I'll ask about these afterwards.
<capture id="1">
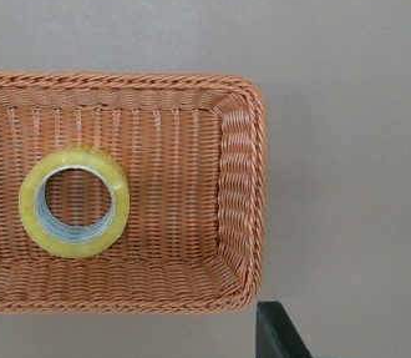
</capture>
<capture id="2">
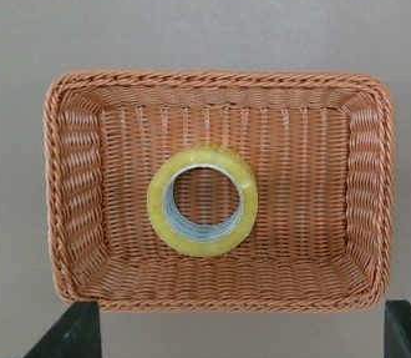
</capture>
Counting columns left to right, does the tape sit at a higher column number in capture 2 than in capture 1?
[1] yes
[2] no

[1]

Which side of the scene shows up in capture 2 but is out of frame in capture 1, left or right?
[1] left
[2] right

[1]

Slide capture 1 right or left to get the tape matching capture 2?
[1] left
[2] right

[2]

